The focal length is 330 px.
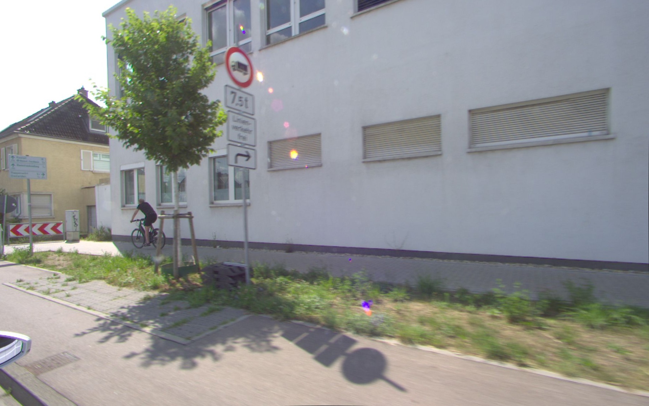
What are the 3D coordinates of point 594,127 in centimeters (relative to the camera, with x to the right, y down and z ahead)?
(508, -147, 624)

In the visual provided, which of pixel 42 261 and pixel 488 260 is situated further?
pixel 42 261

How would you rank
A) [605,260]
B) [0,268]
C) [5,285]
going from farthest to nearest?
[0,268], [5,285], [605,260]

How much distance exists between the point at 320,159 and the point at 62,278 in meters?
6.55

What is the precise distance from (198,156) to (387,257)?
4.89 m

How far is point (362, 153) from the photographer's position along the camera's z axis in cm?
861

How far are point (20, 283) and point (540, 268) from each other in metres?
10.3

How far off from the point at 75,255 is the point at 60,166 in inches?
579

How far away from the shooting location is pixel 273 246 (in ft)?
33.6

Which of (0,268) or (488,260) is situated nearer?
(488,260)

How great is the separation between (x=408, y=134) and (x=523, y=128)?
2398 mm

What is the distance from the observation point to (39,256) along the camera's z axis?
34.8ft

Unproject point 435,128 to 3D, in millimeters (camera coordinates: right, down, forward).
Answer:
(2587, -1807, 7751)

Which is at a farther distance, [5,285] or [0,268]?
[0,268]

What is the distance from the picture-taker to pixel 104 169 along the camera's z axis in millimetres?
23690

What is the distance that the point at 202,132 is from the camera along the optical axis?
6.41 m

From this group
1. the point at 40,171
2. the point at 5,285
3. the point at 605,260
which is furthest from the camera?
the point at 40,171

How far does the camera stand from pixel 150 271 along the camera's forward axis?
7185 millimetres

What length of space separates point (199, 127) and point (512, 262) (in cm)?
682

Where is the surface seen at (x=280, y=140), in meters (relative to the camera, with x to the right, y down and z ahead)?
(-1.37, -2.01, 10.07)

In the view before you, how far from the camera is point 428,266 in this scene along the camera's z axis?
23.3 feet

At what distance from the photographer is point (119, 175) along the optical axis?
15.1 m

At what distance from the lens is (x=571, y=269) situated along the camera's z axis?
623cm
